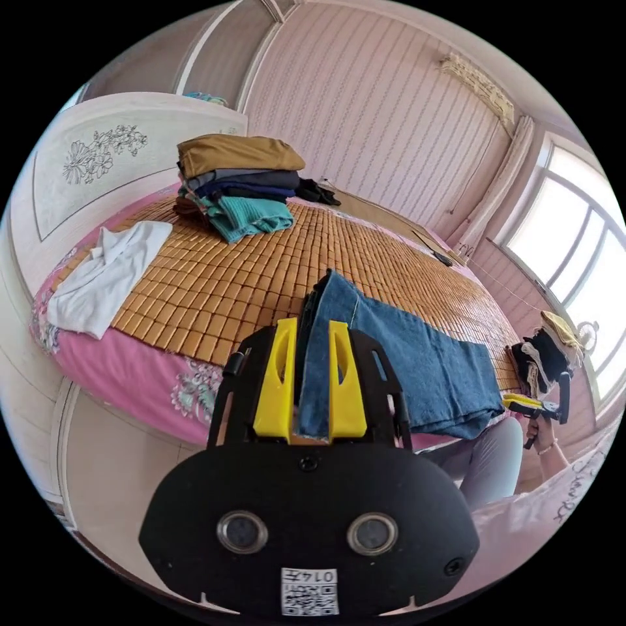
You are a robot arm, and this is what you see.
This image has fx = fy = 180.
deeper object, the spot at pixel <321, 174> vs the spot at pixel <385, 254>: spot at pixel <321, 174>
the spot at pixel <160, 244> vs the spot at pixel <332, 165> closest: spot at pixel <160, 244>
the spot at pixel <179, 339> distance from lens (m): 0.243
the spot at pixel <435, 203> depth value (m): 1.660
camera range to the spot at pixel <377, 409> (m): 0.068
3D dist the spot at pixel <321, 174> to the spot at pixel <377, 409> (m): 2.194
